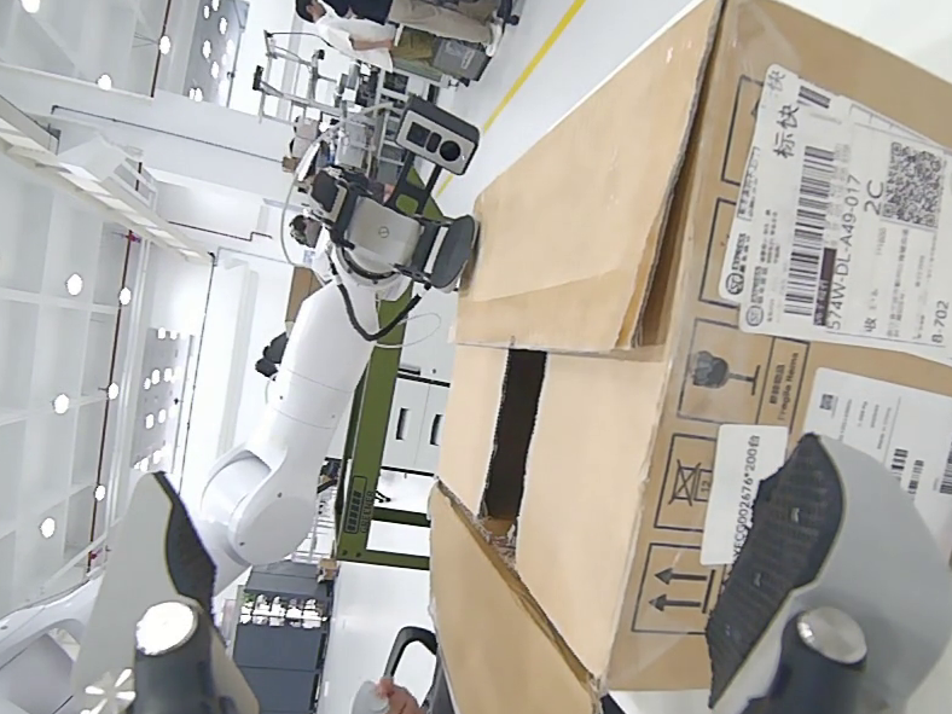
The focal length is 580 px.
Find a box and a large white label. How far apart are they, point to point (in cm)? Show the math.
Box: at (773, 236), depth ≈ 18.4 cm
Large white label: at (870, 236), depth ≈ 19.3 cm
Gap in the image plane ≈ 4.1 cm
Depth gap = 19.3 - 18.4 = 0.9 cm
Straight-line distance = sqrt(gap in the image plane^2 + depth gap^2) = sqrt(4.1^2 + 0.9^2) = 4.2 cm
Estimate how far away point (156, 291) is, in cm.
662.9
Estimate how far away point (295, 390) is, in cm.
59.6
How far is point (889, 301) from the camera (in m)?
0.20
